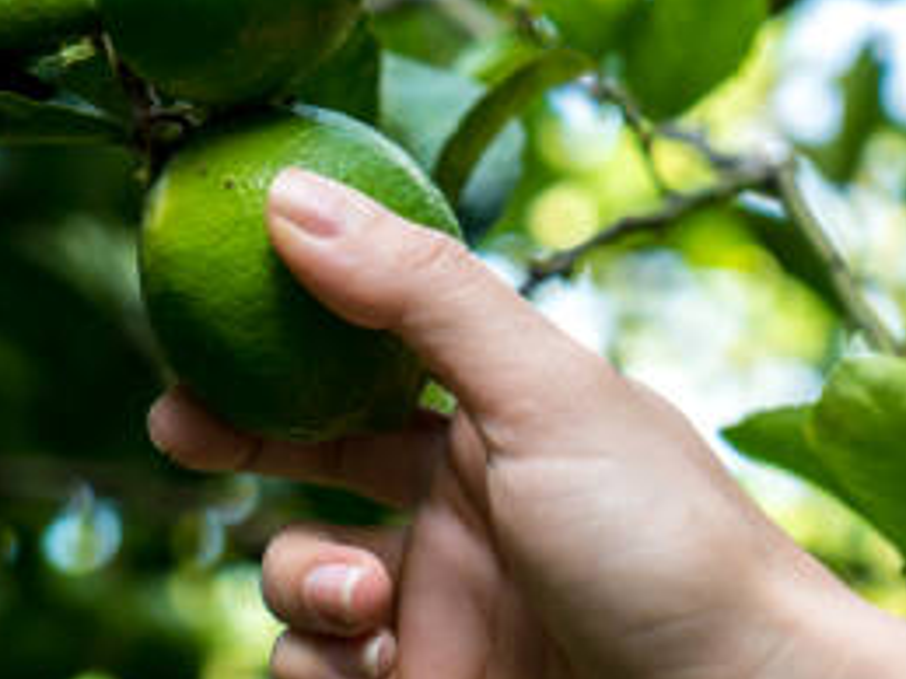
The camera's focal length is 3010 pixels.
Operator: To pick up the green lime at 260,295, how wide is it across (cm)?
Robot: I'd estimate 5.8 cm.
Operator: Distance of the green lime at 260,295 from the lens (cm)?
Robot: About 53.8 cm.
